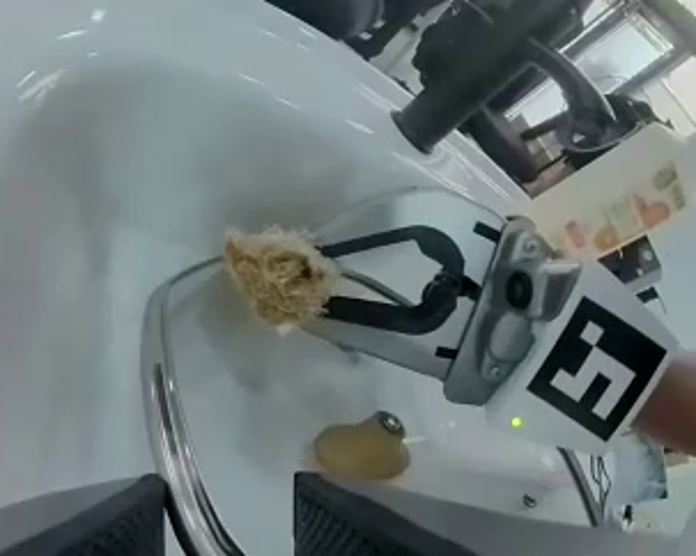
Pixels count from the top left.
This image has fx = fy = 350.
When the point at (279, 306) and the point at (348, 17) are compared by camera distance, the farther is the point at (348, 17).
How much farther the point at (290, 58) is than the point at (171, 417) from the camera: 123 millimetres.
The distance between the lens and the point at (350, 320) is 198 millimetres.
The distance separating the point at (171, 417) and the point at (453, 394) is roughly 161 millimetres.
